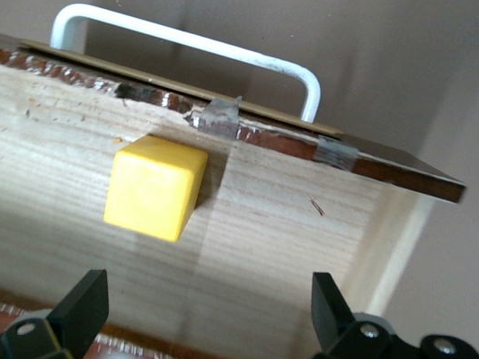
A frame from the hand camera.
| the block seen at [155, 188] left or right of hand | left |
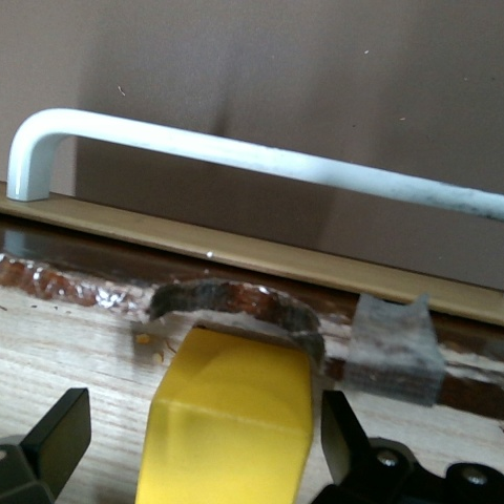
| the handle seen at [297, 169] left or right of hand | right |
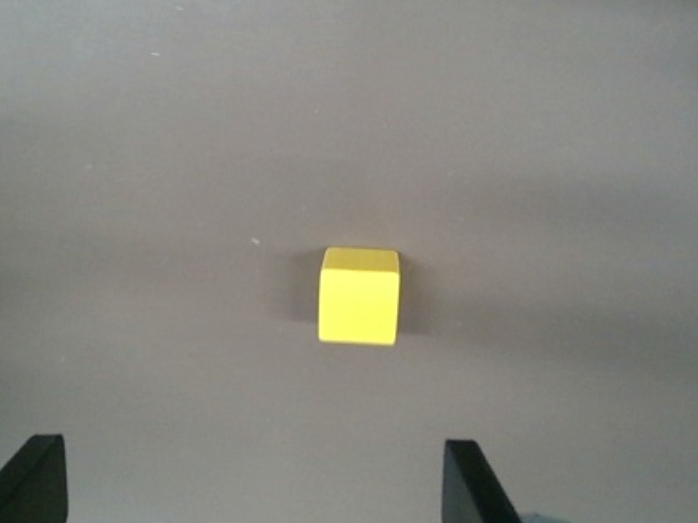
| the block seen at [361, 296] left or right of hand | right |
